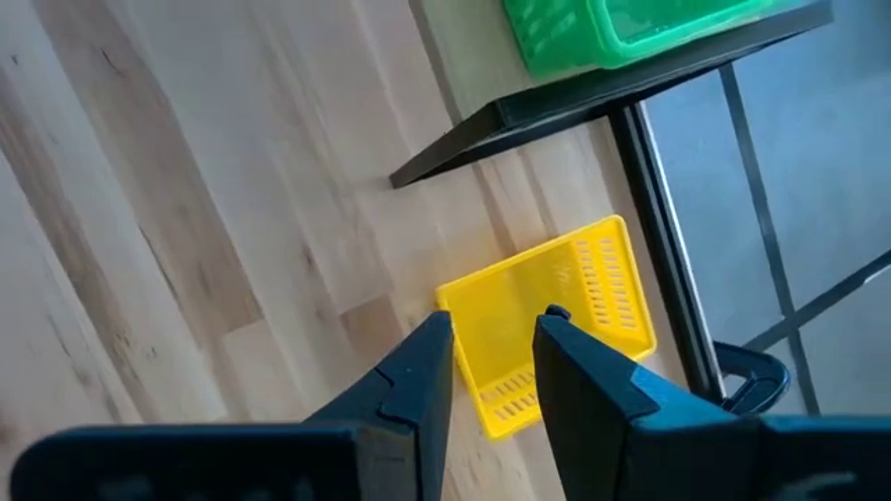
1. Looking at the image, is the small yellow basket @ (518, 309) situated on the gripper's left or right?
My answer: right.
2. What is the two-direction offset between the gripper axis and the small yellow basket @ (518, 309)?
You'd move 4.1 centimeters to the right and 11.8 centimeters down.
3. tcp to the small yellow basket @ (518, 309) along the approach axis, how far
23.3 centimeters more.
